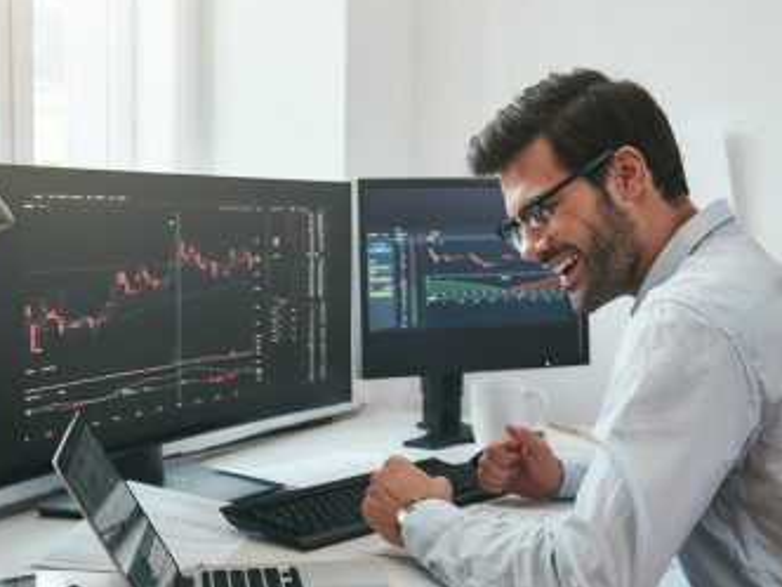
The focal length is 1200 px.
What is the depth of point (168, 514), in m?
1.508
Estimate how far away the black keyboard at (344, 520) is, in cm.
156.0
